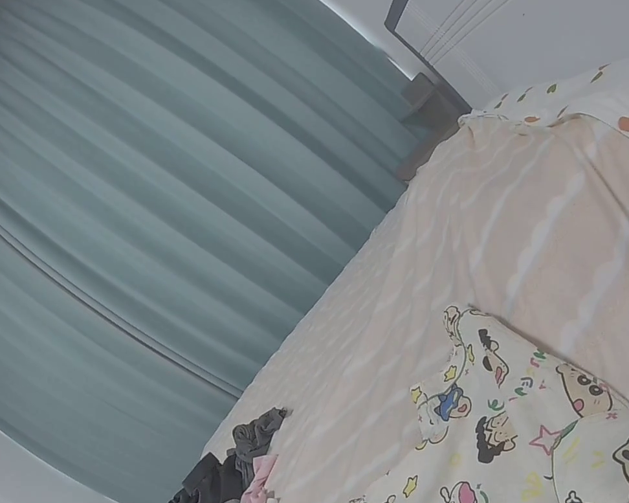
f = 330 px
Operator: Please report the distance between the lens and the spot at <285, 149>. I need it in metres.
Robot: 1.480 m
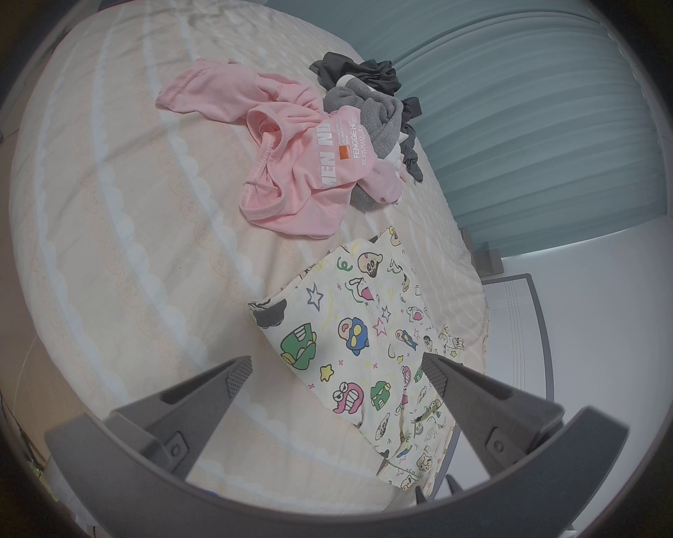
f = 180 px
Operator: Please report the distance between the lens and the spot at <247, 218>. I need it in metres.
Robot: 0.167 m
